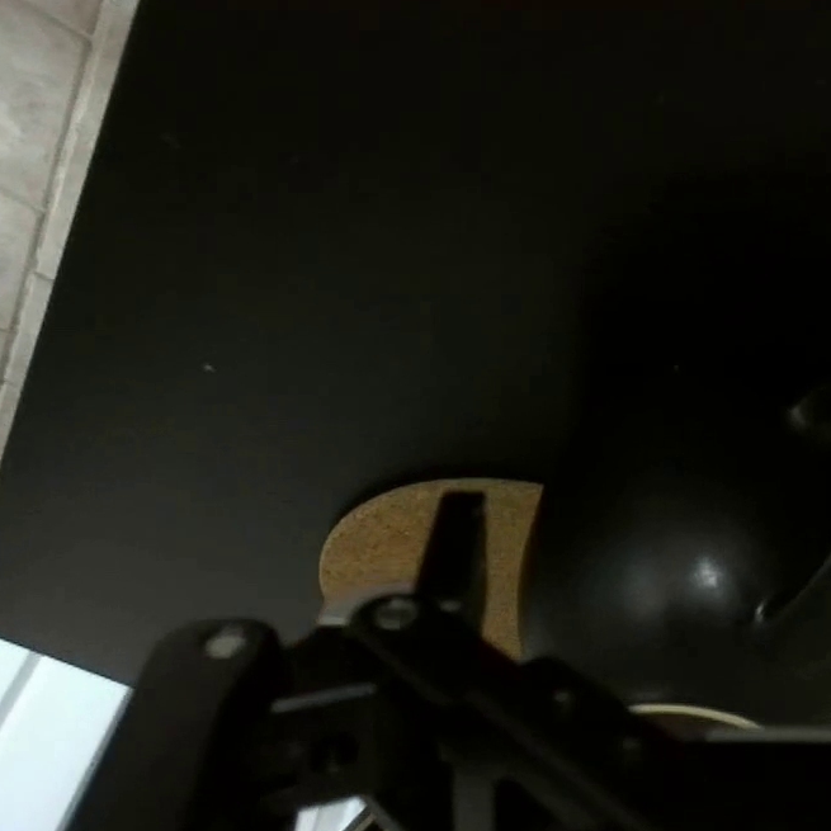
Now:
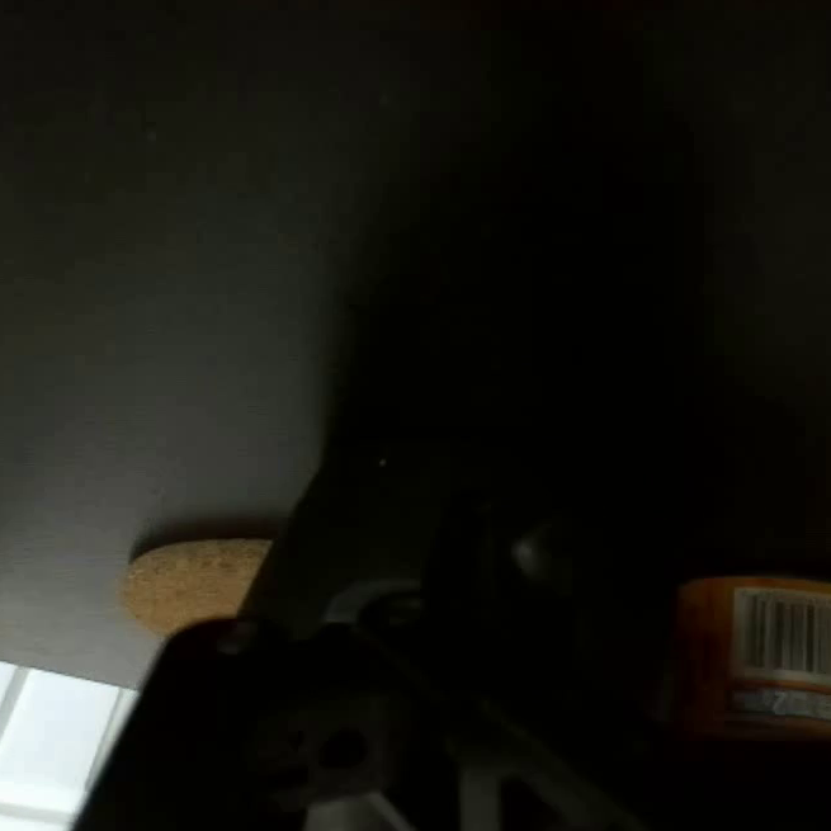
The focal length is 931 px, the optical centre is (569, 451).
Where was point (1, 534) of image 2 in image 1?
[260, 473]
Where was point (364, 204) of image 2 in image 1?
[770, 153]
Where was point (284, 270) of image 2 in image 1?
[689, 201]
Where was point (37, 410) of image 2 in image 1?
[411, 325]
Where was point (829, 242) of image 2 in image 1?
out of view
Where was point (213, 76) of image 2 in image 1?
[729, 62]
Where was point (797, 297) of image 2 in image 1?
out of view
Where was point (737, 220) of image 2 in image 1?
out of view
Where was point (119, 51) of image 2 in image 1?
[684, 43]
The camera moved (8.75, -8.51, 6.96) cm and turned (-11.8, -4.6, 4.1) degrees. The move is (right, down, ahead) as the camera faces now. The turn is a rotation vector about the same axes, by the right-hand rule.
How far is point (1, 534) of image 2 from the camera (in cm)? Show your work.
Same point in image 1: (260, 473)
Lens distortion: small
Without the rotation = (260, 473) rotated by (11.8, 4.6, -4.1) degrees = (333, 301)
Disparity in x = 333 - 1 = 332 px
Pixels from centre = 333 - 569 = -236 px
Depth = (focal length * move right - pixels from centre * move ahead) / disparity = (931 * 8.75 - (-236) * 6.96) / 332 = (8146.25 - (-1642.56)) / 332 = 9788.81 / 332 = 29.5 cm
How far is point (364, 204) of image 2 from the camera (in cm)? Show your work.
Same point in image 1: (770, 153)
Lens distortion: small
Without the rotation = (770, 153) rotated by (11.8, 4.6, -4.1) degrees = (842, -105)
Disparity in x = 842 - 364 = 478 px
Pixels from centre = 842 - 569 = 273 px
Depth = (focal length * move right - pixels from centre * move ahead) / disparity = (931 * 8.75 - 273 * 6.96) / 478 = (8146.25 - 1900.08) / 478 = 6246.17 / 478 = 13.1 cm
